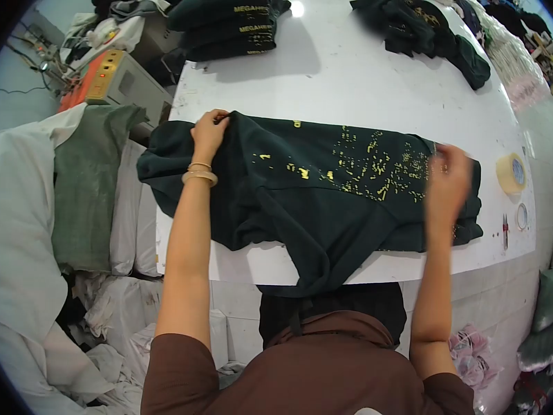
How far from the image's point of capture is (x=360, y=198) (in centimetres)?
37.4

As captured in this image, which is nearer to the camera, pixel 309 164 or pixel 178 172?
pixel 309 164

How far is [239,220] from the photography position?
1.359 ft

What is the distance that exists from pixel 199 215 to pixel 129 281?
796mm

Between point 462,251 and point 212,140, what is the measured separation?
0.63 metres

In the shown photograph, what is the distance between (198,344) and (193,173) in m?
0.29

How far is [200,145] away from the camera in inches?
15.46

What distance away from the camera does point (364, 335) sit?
0.34 metres

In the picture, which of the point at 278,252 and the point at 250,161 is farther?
the point at 278,252

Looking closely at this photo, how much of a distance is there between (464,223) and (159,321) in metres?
0.60

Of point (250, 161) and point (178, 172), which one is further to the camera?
point (178, 172)

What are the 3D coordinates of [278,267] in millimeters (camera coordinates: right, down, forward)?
(4, 121, 418)

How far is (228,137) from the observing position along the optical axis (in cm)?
43.5

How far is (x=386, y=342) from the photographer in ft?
1.11

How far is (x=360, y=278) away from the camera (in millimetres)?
392

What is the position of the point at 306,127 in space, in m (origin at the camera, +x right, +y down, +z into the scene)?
(0.062, -0.168, 0.420)

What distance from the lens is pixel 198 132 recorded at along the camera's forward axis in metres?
0.41

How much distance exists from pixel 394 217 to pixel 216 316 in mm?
1151

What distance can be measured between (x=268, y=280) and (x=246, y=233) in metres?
0.11

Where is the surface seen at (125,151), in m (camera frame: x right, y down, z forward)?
(-0.812, -0.293, 0.892)

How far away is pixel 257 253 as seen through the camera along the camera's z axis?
1.407 feet
